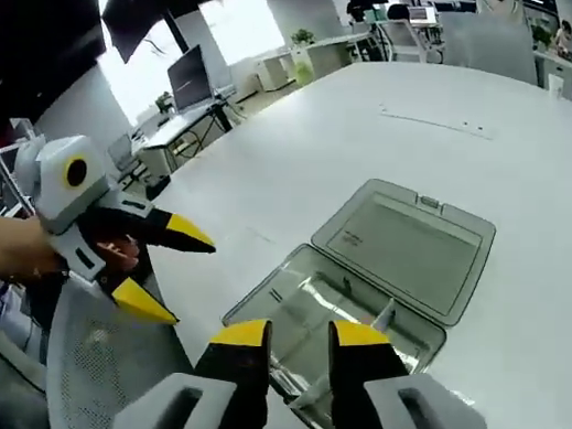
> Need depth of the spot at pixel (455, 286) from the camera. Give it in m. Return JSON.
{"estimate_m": 0.155}
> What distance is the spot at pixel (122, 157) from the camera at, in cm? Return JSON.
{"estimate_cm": 274.4}
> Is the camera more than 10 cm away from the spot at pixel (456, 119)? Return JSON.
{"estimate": true}
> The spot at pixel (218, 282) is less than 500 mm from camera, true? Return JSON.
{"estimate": true}
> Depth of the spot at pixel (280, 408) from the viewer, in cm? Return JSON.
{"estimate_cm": 15.9}
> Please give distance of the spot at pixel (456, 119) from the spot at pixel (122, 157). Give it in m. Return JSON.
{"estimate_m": 3.712}
